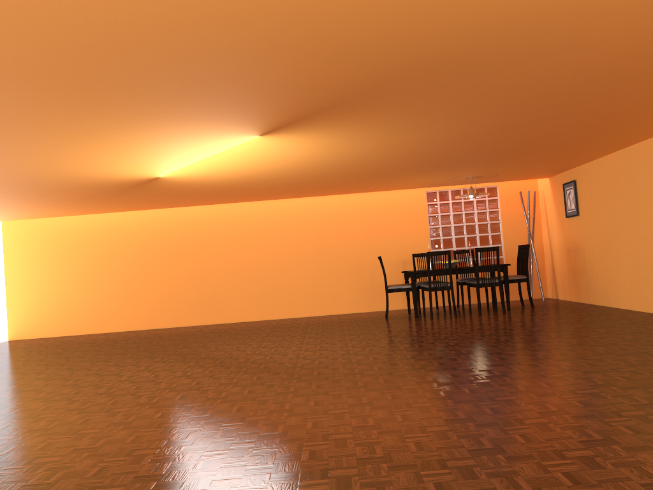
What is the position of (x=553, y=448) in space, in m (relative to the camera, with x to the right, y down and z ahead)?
(0.84, 0.75, 2.09)

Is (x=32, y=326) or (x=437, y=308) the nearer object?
(x=437, y=308)

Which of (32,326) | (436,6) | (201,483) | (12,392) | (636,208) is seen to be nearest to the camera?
(201,483)

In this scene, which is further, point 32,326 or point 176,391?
point 32,326

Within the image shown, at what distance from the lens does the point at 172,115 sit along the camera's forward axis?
3.43m

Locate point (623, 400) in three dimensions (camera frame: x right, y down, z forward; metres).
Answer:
(1.39, 0.73, 2.64)

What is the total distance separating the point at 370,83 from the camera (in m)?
3.10

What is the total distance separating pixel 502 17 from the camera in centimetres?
237

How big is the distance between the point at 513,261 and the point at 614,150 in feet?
8.69

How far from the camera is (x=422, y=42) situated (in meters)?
2.57

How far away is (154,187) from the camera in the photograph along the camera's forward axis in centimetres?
609

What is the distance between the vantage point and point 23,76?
2.61 meters

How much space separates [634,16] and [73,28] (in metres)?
2.33

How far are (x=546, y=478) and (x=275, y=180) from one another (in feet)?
15.8

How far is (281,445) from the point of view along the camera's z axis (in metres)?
2.37

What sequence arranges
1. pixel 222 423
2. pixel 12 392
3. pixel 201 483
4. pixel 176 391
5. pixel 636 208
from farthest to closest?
pixel 636 208, pixel 12 392, pixel 176 391, pixel 222 423, pixel 201 483

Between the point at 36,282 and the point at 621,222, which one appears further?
the point at 36,282

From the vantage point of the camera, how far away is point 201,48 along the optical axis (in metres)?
2.44

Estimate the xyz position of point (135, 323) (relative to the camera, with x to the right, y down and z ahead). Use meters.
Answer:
(-2.82, 1.16, 8.34)

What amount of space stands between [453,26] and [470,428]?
1715 mm

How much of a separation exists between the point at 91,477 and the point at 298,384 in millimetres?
1593

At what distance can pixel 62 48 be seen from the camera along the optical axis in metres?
2.33

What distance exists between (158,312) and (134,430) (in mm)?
5766
